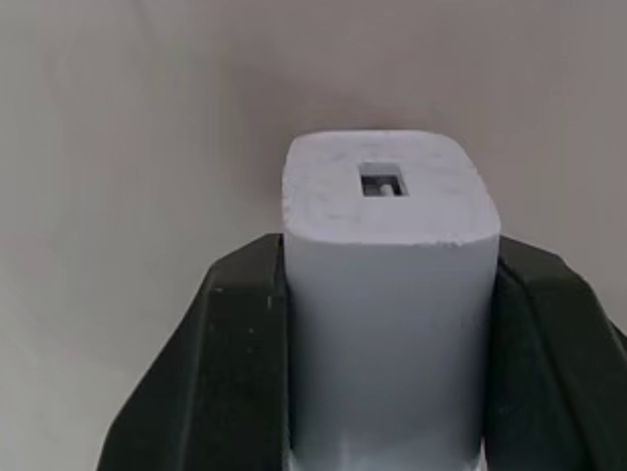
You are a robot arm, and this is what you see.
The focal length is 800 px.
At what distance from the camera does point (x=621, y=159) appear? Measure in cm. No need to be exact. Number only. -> 11
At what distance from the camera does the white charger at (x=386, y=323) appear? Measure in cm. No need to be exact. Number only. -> 8
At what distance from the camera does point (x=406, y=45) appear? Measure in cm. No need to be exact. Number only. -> 10
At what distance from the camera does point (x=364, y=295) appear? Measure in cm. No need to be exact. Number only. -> 8
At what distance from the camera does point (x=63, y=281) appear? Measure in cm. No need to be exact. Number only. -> 11
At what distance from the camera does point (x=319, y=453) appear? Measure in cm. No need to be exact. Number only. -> 9
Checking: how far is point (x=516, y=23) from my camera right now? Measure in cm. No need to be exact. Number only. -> 10
